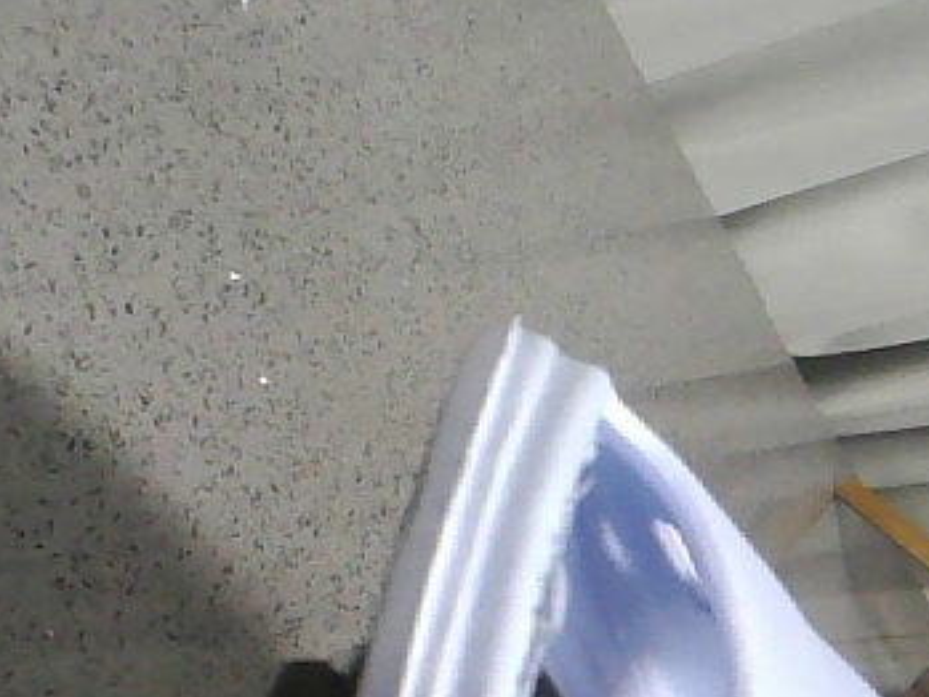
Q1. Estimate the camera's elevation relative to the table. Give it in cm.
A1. 18.6

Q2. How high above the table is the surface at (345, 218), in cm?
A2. 0.0

